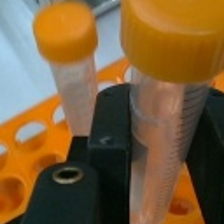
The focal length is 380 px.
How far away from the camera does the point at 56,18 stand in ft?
0.400

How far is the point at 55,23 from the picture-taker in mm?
121

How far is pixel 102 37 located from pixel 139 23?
24.4cm

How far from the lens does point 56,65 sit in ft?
0.419

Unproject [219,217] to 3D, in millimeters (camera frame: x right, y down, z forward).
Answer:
(22, 21, 78)

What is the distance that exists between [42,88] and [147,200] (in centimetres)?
18.2

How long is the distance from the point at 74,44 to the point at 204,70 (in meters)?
0.069

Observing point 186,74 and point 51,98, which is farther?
point 51,98

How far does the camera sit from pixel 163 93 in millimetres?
67

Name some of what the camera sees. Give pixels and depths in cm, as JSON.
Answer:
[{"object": "orange cap", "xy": [182, 27], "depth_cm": 5.2}]

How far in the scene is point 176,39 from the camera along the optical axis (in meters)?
0.052

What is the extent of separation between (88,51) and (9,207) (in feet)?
0.320

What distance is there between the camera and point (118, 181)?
74 mm

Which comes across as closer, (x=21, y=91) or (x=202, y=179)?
(x=202, y=179)

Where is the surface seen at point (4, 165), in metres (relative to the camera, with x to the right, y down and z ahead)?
(-0.053, 0.026, 0.193)

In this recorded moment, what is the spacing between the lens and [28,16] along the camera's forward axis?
0.317 meters

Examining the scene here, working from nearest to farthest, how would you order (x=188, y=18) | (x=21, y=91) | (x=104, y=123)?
(x=188, y=18)
(x=104, y=123)
(x=21, y=91)

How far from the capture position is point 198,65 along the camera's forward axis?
0.056 metres
